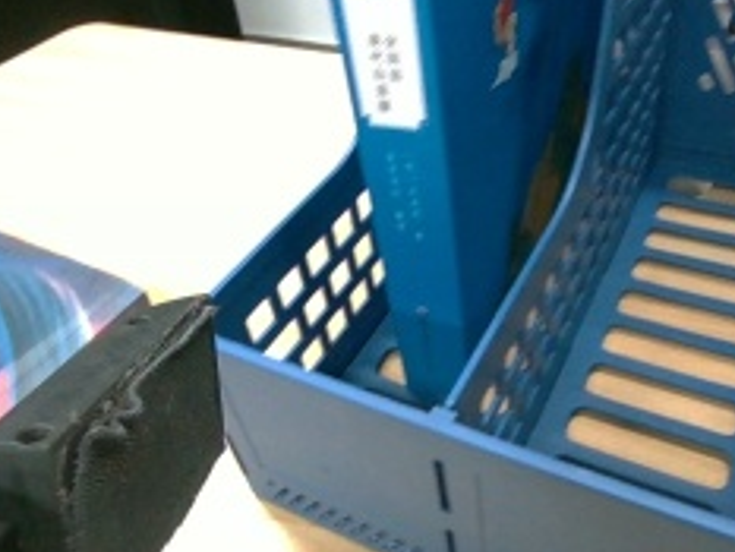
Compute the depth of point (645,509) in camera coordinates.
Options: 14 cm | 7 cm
14 cm

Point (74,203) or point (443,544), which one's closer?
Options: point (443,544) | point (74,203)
point (443,544)

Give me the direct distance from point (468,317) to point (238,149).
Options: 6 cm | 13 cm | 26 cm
26 cm

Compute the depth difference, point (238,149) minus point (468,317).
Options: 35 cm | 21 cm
21 cm

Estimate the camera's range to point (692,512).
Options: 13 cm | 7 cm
13 cm

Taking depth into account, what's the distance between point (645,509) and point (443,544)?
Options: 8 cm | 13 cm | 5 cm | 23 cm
8 cm

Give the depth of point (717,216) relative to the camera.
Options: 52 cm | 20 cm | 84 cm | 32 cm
32 cm

